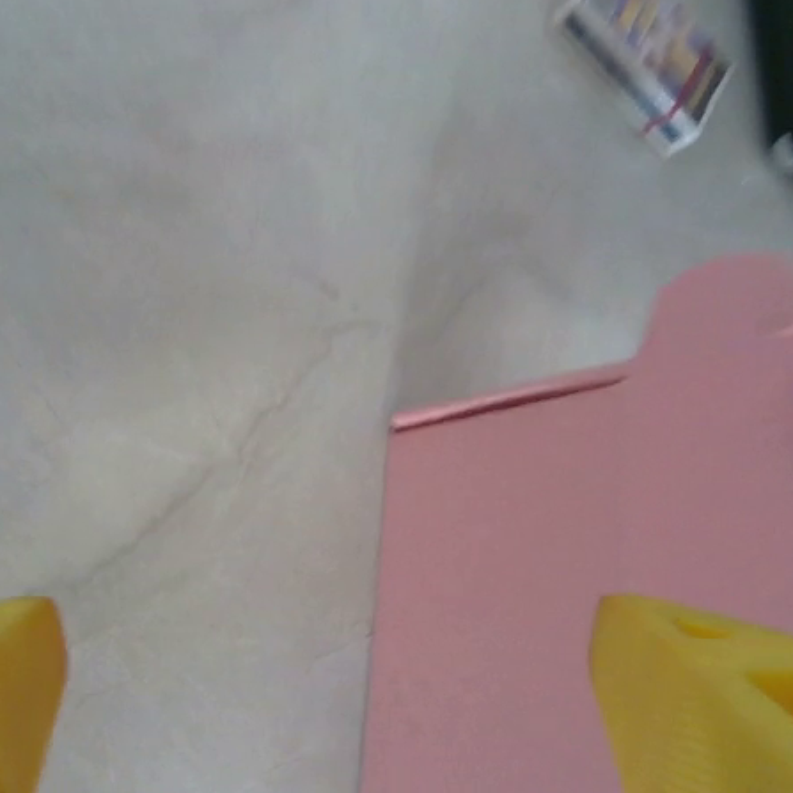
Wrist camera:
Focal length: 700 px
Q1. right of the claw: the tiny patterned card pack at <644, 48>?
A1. yes

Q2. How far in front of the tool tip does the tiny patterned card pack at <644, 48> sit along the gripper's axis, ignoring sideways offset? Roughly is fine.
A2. 29 cm

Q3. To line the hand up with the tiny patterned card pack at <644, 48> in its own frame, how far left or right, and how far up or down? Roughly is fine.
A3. 15 cm to the right and 7 cm up

